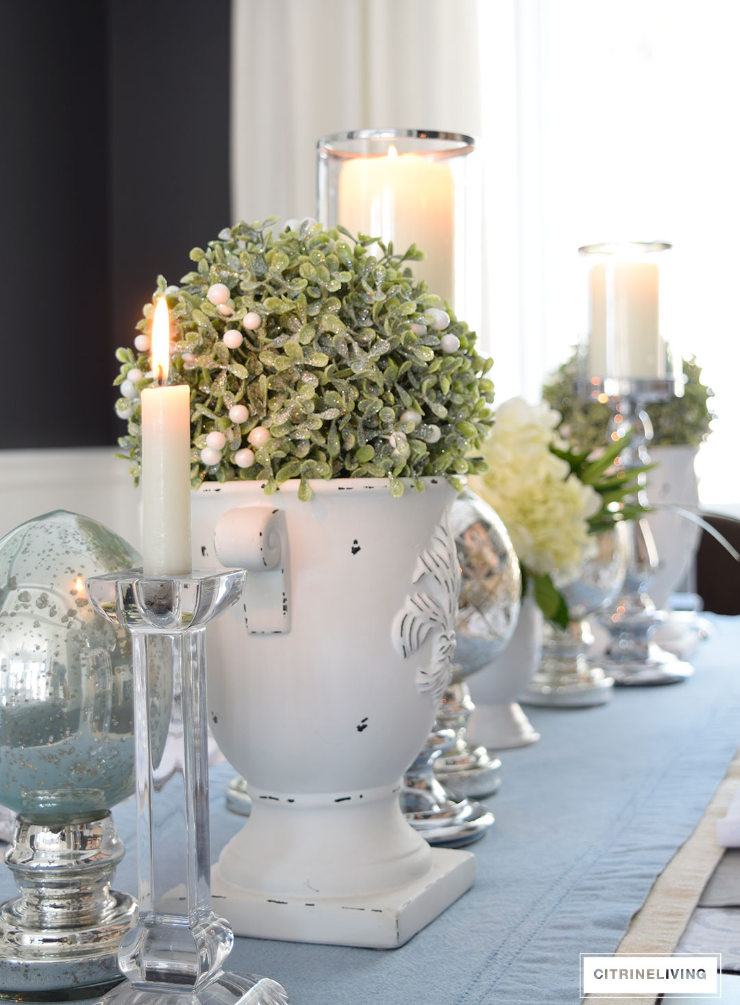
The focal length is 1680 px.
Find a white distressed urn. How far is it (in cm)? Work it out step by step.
Location: (329, 703)
Edges: (329, 482), (333, 940)
Size in the image = √((333 − 329)² + (940 − 482)²) = 458 px
Physical size ≈ 23.7 cm
Distance = focal length × physical size ÷ size in the image = 1680 × 23.7 ÷ 458 = 86.9 cm
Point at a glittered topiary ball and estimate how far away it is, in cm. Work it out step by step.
Location: (315, 364)
Edges: (140, 327), (490, 397)
Size in the image = √((490 − 140)² + (397 − 327)²) = 357 px
Physical size ≈ 18.5 cm
Distance = focal length × physical size ÷ size in the image = 1680 × 18.5 ÷ 357 = 87.1 cm
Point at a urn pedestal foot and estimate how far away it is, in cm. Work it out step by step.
Location: (334, 869)
Edges: (174, 890), (473, 875)
Size in the image = √((473 − 174)² + (890 − 875)²) = 299 px
Physical size ≈ 15.7 cm
Distance = focal length × physical size ÷ size in the image = 1680 × 15.7 ÷ 299 = 88.2 cm
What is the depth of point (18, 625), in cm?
79.4
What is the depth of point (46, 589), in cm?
80.4
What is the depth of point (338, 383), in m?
0.855
